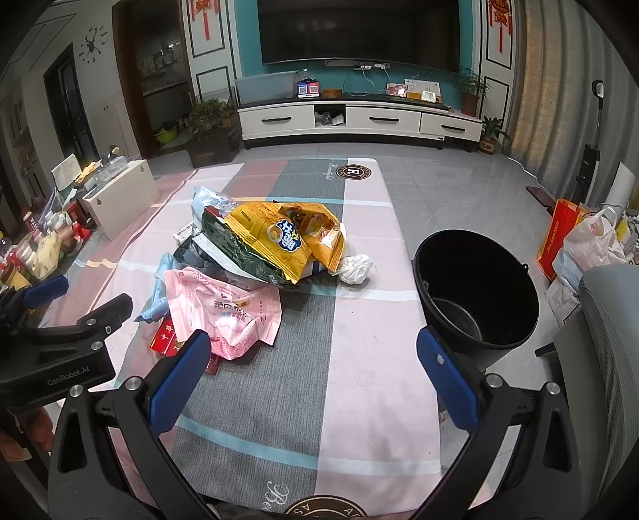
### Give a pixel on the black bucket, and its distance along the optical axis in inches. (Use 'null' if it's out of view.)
(477, 288), 15.7 inches

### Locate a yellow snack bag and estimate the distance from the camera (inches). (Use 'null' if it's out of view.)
(279, 236), 10.0 inches

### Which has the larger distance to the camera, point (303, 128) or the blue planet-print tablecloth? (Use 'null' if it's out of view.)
null

